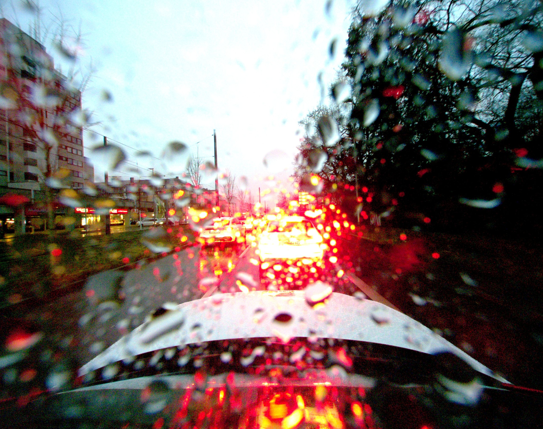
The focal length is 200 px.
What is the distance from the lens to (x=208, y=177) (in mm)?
15667

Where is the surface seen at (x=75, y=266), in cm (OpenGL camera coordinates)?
(-573, -150, -583)

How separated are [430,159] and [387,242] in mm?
3480

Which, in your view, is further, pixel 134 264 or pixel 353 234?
pixel 353 234

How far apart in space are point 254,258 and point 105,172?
2320 cm

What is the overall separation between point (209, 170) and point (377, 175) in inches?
452

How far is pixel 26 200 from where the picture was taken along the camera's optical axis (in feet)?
96.8

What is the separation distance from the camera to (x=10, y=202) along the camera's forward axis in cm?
3027

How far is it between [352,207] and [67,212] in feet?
160

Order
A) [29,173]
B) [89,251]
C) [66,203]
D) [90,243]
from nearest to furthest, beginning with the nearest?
[89,251] → [90,243] → [66,203] → [29,173]

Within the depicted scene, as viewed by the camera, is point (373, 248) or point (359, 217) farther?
point (359, 217)

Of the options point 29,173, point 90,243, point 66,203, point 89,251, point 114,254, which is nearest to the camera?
point 114,254

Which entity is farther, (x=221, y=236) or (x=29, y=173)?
(x=29, y=173)

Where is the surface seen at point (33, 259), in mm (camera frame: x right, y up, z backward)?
(-8788, -1648, -7383)

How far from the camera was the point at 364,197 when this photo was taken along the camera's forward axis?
47.3ft

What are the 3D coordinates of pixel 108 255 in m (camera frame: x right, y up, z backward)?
(-6.19, -1.55, -7.56)

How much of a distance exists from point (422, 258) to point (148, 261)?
8820mm

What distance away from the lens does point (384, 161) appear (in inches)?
355

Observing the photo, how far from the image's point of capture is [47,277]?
485cm

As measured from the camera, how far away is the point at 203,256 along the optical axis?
9701mm

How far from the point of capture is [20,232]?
99.3 ft

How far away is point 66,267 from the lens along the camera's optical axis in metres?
5.60

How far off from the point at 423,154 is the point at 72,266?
12.1m
